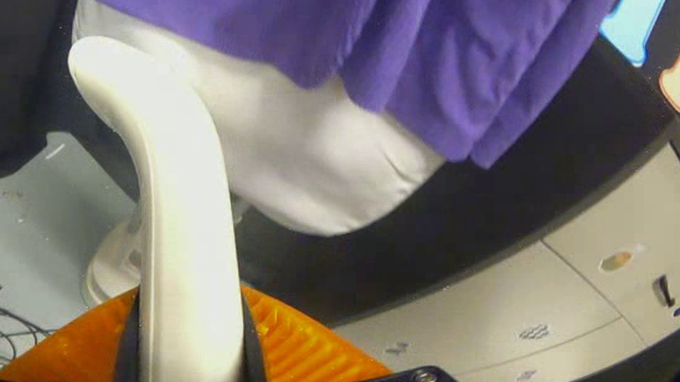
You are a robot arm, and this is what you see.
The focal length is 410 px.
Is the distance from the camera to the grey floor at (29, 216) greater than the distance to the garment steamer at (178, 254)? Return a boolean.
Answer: true
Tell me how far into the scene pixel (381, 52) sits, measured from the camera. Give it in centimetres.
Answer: 20.8 centimetres
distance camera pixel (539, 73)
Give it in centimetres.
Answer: 26.3 centimetres
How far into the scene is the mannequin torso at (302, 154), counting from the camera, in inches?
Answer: 11.2 inches
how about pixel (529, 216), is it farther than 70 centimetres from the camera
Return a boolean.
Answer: false
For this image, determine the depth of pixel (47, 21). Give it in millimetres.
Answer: 624 millimetres
